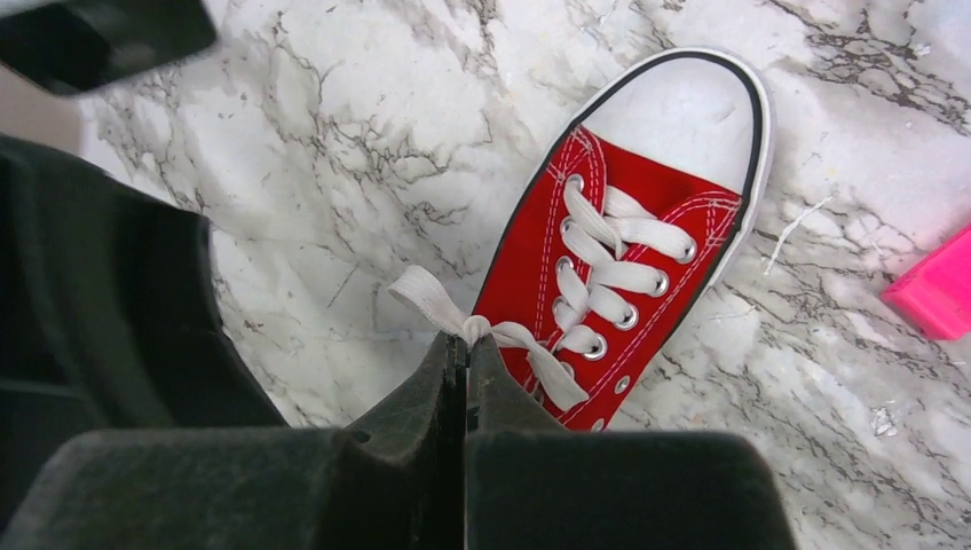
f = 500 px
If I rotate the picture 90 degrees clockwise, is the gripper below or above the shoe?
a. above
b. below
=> a
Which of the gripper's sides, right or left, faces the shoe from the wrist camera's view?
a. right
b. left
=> a
